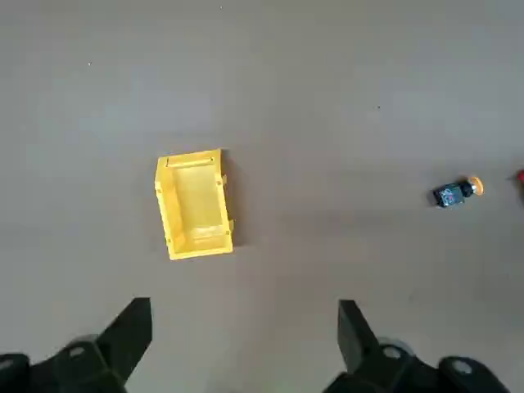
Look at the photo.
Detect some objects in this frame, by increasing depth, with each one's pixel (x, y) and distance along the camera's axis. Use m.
- small toy figure: [446, 196]; 0.600 m
- yellow plastic bin: [189, 187]; 0.612 m

